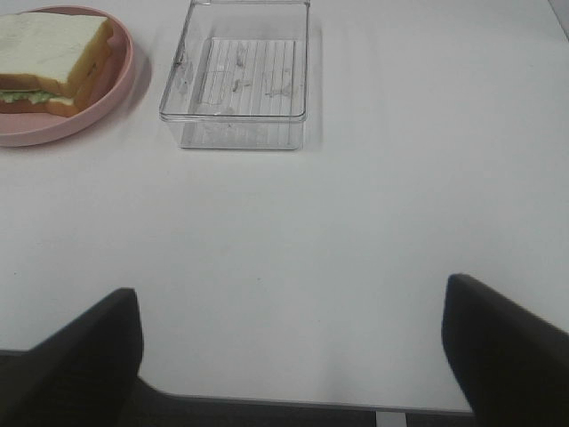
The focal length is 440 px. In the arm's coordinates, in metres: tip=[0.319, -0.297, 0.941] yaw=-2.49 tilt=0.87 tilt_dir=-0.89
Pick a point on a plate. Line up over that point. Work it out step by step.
Plate: at (22, 129)
Spot straight below the gripper: (286, 392)
Offset right in the picture ≈ -0.261 m
Offset up in the picture ≈ 0.245 m
Picture right, in the arm's axes = (cos(yaw), sin(yaw)) = (cos(-2.49), sin(-2.49)) = (-0.795, -0.606)
Picture up, in the arm's axes = (-sin(yaw), cos(yaw)) = (0.606, -0.795)
Move = offset right * picture right + offset up * picture up = -0.261 * (-0.795, -0.606) + 0.245 * (0.606, -0.795) = (0.356, -0.037) m
Goal = tip + move = (0.319, -0.297) + (0.356, -0.037) = (0.675, -0.334) m
Length of the move = sqrt(0.356^2 + (-0.037)^2) = 0.358 m
Already lined up (within 0.02 m)? 0.358 >= 0.02, so no
